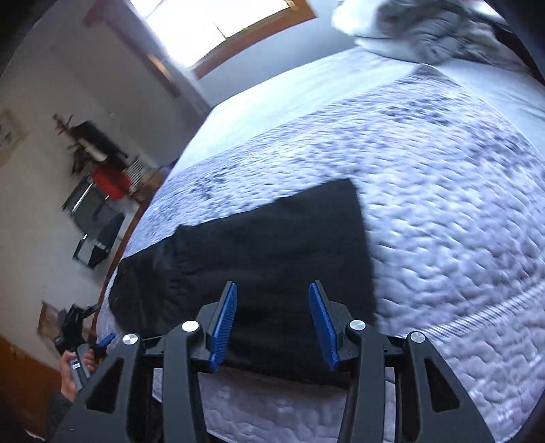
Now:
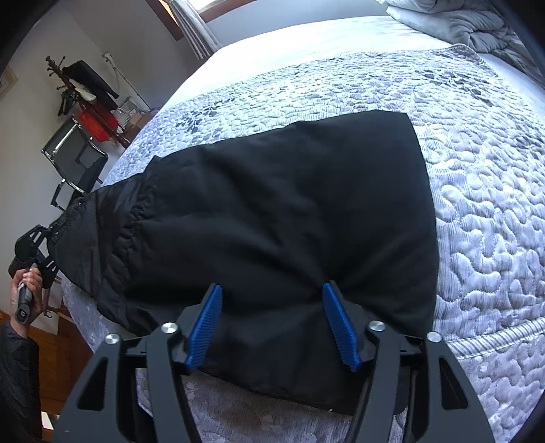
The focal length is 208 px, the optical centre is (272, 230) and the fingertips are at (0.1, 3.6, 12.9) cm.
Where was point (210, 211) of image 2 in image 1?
[231, 264]
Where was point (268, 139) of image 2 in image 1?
[263, 214]
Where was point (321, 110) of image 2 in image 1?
[304, 174]
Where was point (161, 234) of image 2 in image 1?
[200, 284]
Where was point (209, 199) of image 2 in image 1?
[231, 256]
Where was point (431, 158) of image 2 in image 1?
[383, 201]
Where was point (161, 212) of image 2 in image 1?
[198, 269]
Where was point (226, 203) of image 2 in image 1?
[241, 258]
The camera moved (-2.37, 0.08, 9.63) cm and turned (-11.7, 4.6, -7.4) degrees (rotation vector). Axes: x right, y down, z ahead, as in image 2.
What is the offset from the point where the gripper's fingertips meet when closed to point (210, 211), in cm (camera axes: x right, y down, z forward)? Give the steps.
In image 1: (231, 264)
Lens distortion: small
Corrected for the turn = (231, 264) rotated by (11.7, -4.6, 7.4) degrees = (212, 215)
Disparity in y = 215 − 211 = 4 px, too small to triangulate
Depth ≈ 15.0 cm
Right of the camera ≈ -4.6 cm
Down from the camera ≈ -1.5 cm
Offset = (right, down, depth) − fingertips = (-4.6, -1.5, 15.0) − (0.1, 3.6, 12.9) = (-4.7, -5.1, 2.1) cm
Between the fingers? no
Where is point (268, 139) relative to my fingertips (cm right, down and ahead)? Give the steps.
In image 1: (263, 214)
Lens distortion: too large to triangulate
Depth ≈ 16.1 cm
Right of the camera ≈ -0.3 cm
Down from the camera ≈ -7.5 cm
Offset = (right, down, depth) − fingertips = (-0.3, -7.5, 16.1) − (0.1, 3.6, 12.9) = (-0.4, -11.1, 3.2) cm
Between the fingers? no
